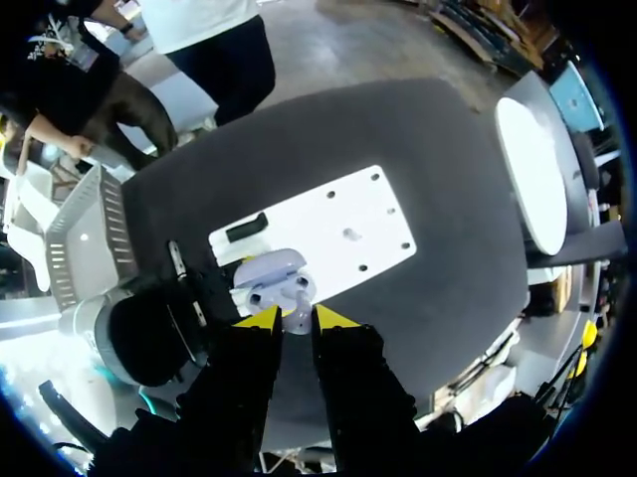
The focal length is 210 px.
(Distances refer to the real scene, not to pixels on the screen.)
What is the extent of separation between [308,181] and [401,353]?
1.109 feet

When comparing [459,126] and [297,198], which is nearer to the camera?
[297,198]

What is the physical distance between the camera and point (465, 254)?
0.32 m

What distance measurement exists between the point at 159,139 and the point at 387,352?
1203mm

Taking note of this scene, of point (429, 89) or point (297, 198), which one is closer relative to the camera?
point (297, 198)

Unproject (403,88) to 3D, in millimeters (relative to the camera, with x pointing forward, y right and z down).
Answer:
(349, 214, -317)

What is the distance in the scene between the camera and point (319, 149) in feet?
1.07

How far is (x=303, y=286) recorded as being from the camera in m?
0.14

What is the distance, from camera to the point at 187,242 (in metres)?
0.30

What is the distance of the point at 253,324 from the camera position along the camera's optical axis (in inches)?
3.54

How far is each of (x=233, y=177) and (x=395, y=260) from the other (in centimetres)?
29.0

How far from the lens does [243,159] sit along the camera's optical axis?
0.32m

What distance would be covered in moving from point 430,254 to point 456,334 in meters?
0.19

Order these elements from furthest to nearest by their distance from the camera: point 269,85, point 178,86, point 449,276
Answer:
point 178,86
point 269,85
point 449,276

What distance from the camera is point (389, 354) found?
0.985 ft

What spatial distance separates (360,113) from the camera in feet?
1.11

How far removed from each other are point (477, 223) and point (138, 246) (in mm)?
659

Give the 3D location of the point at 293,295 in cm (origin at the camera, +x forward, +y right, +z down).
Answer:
(13.7, -0.9, 4.3)

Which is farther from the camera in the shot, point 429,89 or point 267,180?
point 429,89

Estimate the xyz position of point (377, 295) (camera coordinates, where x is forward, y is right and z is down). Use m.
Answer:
(0.308, 0.112, 0.100)

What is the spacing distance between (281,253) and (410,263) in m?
0.27

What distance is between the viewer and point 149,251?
29.9 centimetres

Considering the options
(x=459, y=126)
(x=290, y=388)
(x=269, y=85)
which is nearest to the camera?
(x=290, y=388)
